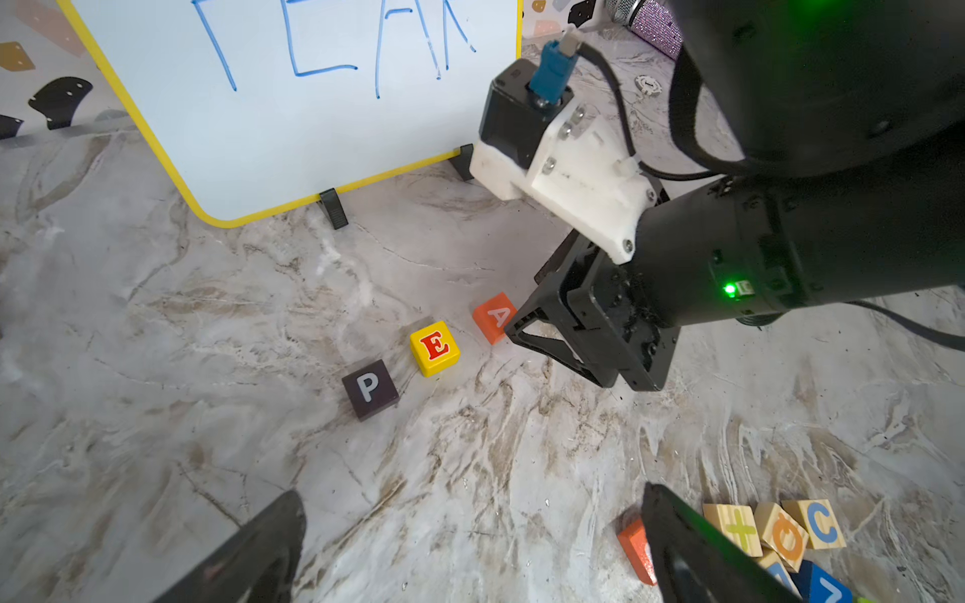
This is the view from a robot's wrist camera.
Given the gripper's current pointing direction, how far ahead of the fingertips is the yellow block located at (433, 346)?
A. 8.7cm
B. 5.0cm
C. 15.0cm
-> C
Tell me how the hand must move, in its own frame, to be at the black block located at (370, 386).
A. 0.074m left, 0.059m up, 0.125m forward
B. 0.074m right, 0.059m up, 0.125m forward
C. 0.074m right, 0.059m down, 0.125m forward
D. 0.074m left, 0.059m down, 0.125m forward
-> D
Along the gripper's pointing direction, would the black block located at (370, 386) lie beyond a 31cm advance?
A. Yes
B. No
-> B
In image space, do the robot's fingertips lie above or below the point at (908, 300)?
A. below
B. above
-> A
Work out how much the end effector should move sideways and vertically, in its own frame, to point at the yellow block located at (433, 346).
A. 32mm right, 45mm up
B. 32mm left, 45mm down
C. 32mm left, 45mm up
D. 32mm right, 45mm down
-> B
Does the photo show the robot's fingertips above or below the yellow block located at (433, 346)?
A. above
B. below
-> B
